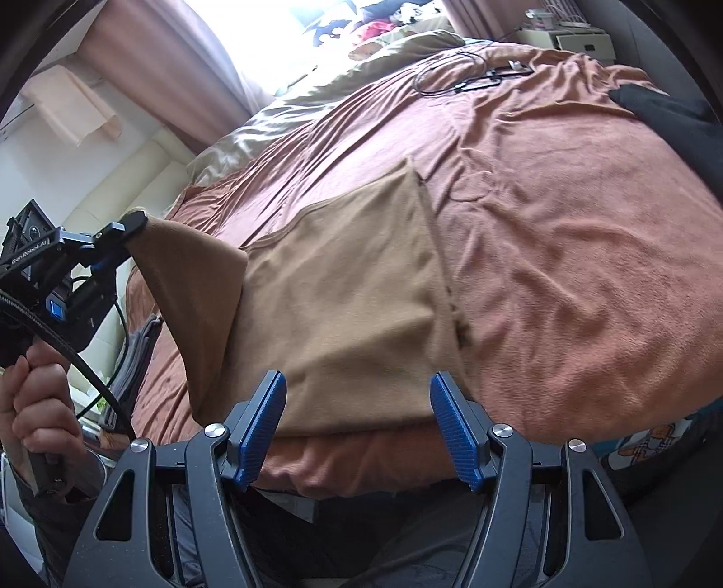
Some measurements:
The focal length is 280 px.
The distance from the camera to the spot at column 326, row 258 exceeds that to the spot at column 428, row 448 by 15.8 cm.
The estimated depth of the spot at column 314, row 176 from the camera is 59.3 cm.
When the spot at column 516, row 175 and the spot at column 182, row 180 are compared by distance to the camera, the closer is the spot at column 516, row 175.
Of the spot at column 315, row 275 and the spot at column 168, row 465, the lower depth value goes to the spot at column 168, row 465.
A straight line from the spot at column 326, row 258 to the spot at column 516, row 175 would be 22.3 cm long.
